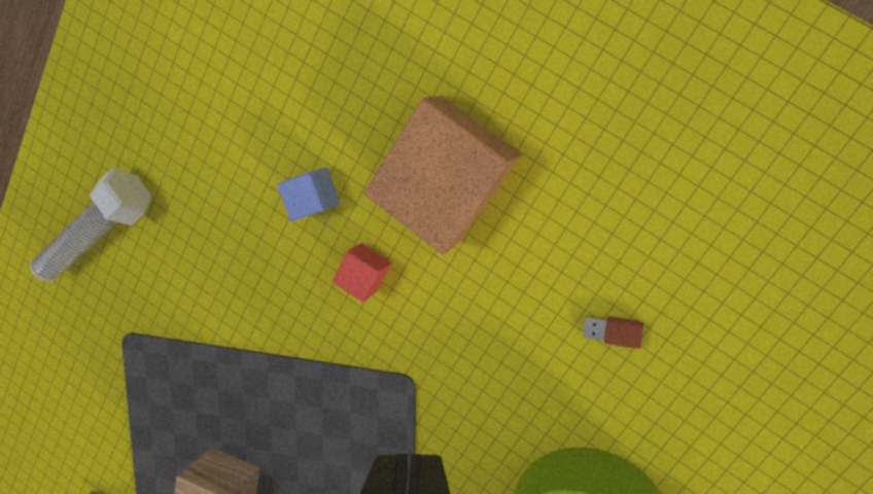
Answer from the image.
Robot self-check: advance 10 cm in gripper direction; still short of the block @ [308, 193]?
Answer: yes
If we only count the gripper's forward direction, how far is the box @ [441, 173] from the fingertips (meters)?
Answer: 0.238 m
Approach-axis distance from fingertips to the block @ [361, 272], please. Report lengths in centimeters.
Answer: 25.3 cm
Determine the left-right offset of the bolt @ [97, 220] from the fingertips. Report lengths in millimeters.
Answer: 220 mm left
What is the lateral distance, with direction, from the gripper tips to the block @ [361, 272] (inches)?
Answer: 1.7 in left
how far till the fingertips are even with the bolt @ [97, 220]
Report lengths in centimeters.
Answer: 30.7 cm
